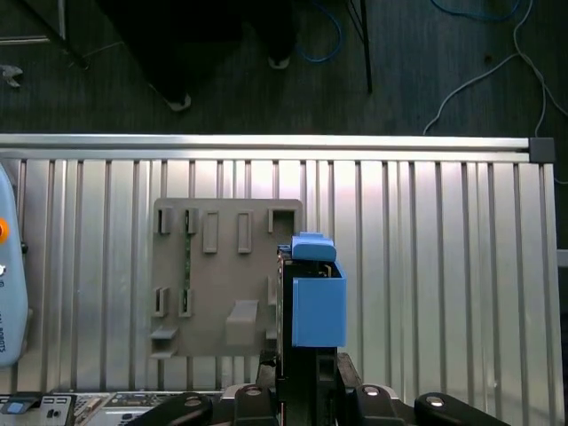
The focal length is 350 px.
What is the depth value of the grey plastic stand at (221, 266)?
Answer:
The grey plastic stand at (221, 266) appears at a camera distance of 0.483 meters.
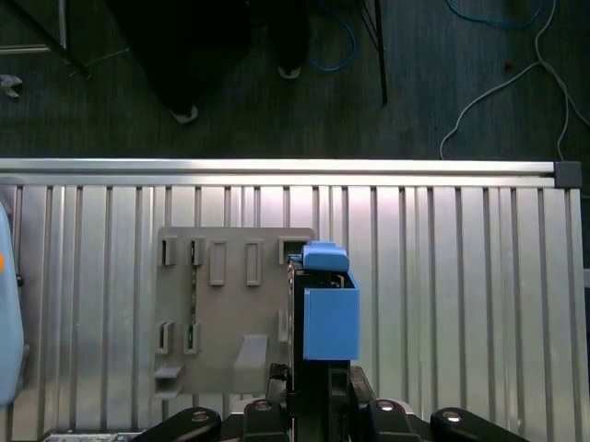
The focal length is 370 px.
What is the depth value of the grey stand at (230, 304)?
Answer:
The grey stand at (230, 304) appears at a camera distance of 0.474 meters.
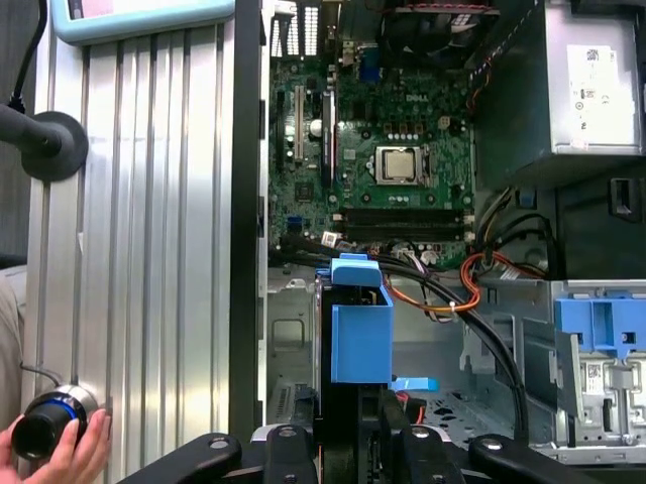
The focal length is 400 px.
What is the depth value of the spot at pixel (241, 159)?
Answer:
The spot at pixel (241, 159) appears at a camera distance of 0.298 meters.
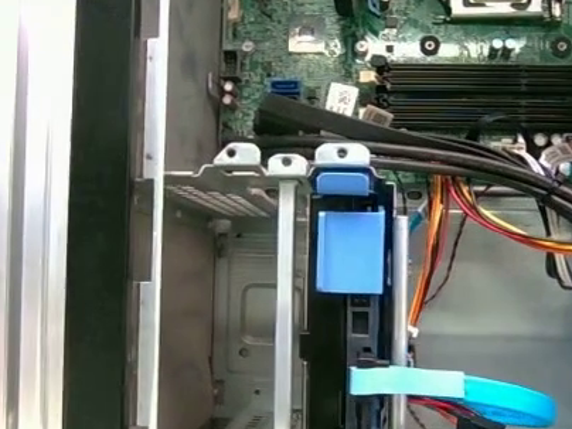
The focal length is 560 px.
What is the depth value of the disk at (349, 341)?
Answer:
The disk at (349, 341) appears at a camera distance of 0.181 meters.
